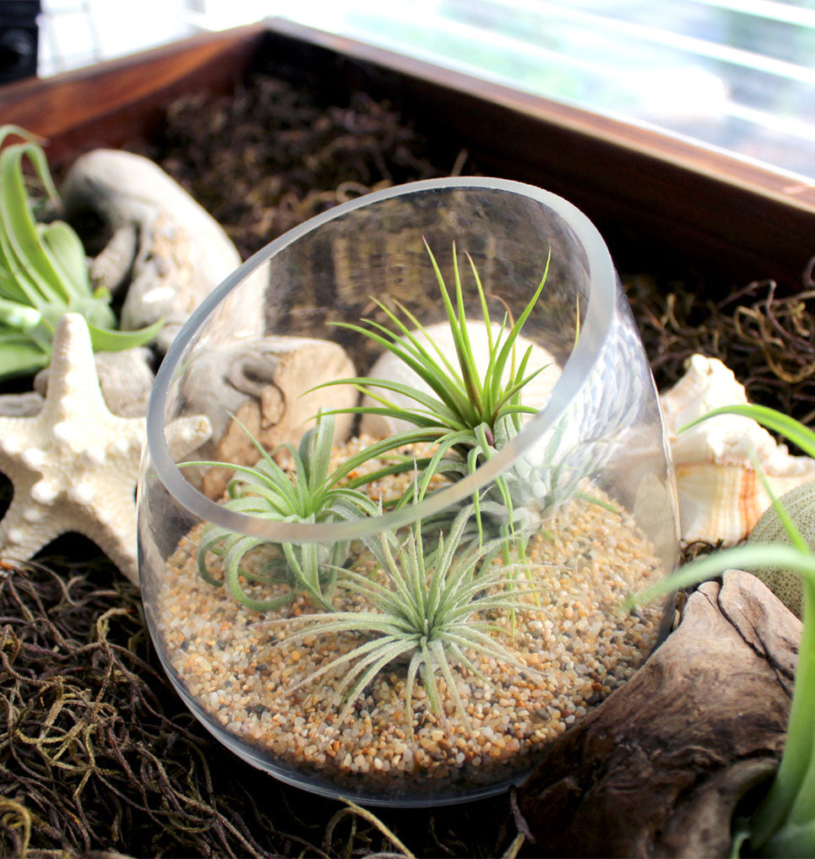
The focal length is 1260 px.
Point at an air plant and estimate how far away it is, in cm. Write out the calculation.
Position in the image: (453, 394)
Endpoints: (426, 244), (507, 561)
Span in the image = √((507 - 426)² + (561 - 244)²) = 327 px
Physical span ≈ 8.9 cm
Distance = focal length × physical span / span in the image = 1260 × 8.9 / 327 = 34.3 cm
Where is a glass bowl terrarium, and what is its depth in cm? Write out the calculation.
Position in the image: (408, 497)
Endpoints: (335, 793), (486, 179)
Span in the image = √((486 - 335)² + (793 - 179)²) = 632 px
Physical span ≈ 16.6 cm
Distance = focal length × physical span / span in the image = 1260 × 16.6 / 632 = 33.1 cm
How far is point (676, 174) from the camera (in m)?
0.484
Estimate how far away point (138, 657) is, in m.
0.384
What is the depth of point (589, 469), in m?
0.318
